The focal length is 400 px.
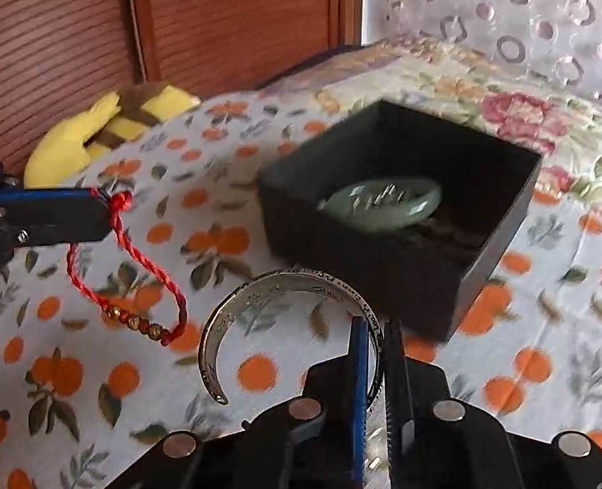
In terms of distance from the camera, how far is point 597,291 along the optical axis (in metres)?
0.196

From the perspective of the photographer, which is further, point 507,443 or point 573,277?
point 573,277

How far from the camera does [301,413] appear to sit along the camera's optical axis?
0.260ft

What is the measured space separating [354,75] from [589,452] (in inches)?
42.85

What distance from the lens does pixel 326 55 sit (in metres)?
1.226

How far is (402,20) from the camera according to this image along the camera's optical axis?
1.949m

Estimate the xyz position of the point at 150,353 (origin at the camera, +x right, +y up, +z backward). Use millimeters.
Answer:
(-85, -60, -206)

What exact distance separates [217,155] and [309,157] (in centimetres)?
13.4

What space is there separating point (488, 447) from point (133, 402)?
0.586 feet

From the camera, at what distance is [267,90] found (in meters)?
0.953

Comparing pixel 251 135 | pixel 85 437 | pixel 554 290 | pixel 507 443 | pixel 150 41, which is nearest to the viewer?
pixel 507 443

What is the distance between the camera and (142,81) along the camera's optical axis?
2.814 feet

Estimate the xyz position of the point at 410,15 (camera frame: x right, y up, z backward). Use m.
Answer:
(0.560, 1.274, -1.902)

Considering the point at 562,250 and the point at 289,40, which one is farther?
the point at 289,40

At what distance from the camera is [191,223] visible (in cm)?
28.3

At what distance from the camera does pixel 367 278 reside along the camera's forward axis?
0.649 ft

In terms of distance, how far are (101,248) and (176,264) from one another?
0.233 feet

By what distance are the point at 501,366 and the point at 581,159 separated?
84.6cm

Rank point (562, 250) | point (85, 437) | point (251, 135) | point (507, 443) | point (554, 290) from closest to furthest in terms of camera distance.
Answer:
point (507, 443) → point (85, 437) → point (554, 290) → point (562, 250) → point (251, 135)

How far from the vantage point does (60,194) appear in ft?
0.444

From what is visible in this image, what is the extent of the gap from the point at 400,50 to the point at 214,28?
0.637m

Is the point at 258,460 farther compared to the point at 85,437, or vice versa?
the point at 85,437

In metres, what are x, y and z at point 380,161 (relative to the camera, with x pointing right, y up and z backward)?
(0.059, 0.063, -0.296)
